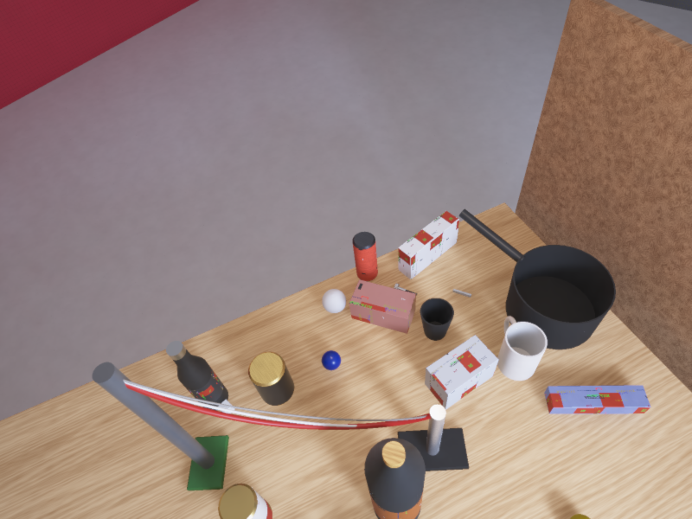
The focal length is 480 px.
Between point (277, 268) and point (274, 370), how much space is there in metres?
1.19

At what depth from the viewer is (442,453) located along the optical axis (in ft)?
2.97

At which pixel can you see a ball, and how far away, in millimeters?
(330, 360), 1017 millimeters

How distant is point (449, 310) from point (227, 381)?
0.51 meters

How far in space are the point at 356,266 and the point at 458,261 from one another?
257 millimetres

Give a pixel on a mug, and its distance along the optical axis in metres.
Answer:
(524, 344), 1.012 metres

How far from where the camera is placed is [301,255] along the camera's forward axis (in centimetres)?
213.7

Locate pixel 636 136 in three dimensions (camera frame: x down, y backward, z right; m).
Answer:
(-0.232, -0.900, 0.546)

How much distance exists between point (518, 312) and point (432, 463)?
357mm

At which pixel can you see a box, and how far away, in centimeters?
(383,306), 105.5 centimeters

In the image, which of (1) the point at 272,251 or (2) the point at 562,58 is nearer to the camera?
(2) the point at 562,58

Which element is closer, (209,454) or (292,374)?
(209,454)

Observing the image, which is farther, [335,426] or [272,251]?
[272,251]

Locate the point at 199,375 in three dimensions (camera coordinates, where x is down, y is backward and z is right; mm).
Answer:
(220, -906, -278)

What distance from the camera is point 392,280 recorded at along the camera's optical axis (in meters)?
1.18

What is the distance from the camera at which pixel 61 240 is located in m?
2.34

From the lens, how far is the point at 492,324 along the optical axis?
1.08 m

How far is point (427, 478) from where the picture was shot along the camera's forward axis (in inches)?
35.22

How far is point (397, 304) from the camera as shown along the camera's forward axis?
3.458ft

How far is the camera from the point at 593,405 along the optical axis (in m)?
0.91
